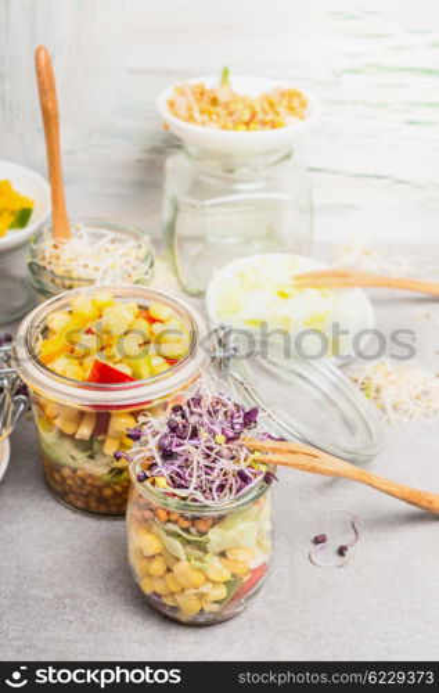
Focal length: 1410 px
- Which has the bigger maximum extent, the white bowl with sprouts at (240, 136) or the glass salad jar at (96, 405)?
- the glass salad jar
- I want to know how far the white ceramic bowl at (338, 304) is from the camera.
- about 943 mm
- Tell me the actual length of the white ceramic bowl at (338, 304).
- about 113 mm
